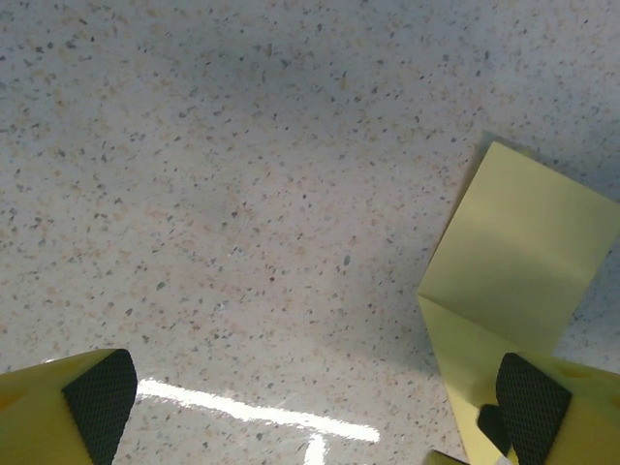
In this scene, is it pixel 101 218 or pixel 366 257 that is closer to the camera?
pixel 101 218

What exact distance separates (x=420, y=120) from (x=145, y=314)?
175 mm

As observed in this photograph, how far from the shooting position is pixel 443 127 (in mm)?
211

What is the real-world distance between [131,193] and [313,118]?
9.5 centimetres

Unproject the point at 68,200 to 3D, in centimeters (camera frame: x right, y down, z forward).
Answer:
(-10.9, -1.4, 16.8)

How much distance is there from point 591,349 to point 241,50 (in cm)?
29.0

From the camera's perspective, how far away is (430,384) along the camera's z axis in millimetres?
225

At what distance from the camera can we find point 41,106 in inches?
6.38

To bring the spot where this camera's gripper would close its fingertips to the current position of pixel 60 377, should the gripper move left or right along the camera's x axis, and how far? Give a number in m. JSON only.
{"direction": "left", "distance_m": 0.051}

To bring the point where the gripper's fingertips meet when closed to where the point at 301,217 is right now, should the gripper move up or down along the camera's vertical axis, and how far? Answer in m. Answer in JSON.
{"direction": "up", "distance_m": 0.042}

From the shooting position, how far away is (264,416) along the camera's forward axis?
201 mm

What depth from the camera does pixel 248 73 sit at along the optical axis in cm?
18.2

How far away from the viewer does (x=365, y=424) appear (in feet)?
0.710

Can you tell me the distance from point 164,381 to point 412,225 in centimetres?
15.3

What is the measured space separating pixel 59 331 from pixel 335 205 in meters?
0.145

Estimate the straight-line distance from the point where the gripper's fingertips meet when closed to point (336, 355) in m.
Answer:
0.120

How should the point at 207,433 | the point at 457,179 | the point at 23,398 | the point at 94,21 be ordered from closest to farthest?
1. the point at 23,398
2. the point at 94,21
3. the point at 207,433
4. the point at 457,179

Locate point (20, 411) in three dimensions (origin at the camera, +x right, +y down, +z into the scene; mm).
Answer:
(-49, 30, 63)

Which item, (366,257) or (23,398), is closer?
(23,398)

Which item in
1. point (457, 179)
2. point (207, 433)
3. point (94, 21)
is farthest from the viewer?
point (457, 179)

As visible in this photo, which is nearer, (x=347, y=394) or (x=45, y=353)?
(x=45, y=353)

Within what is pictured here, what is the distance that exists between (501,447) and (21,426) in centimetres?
22.4

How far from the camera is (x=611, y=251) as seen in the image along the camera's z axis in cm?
25.1

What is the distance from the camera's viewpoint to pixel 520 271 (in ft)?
0.766

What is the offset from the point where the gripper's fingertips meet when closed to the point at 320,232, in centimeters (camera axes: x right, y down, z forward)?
(0.4, -3.4, 10.6)

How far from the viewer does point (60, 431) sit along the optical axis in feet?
0.225

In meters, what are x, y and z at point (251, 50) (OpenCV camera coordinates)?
(-0.028, -0.088, 0.182)
